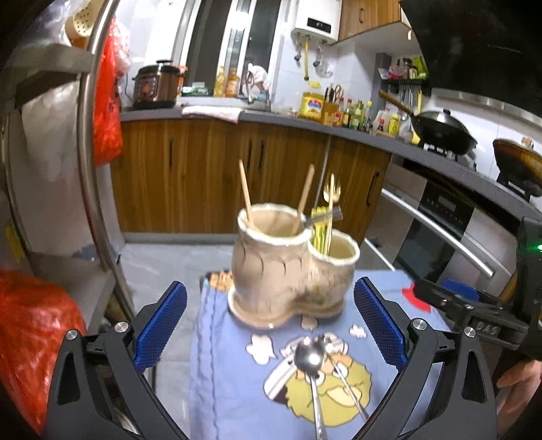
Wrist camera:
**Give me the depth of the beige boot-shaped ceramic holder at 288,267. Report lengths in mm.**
About 214 mm

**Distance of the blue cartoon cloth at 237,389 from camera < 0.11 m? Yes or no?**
No

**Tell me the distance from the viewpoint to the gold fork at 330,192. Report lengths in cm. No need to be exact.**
About 30 cm

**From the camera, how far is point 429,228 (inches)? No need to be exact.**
About 20 in

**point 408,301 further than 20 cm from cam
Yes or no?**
Yes

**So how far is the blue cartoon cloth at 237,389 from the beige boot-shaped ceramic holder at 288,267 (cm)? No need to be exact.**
About 16 cm

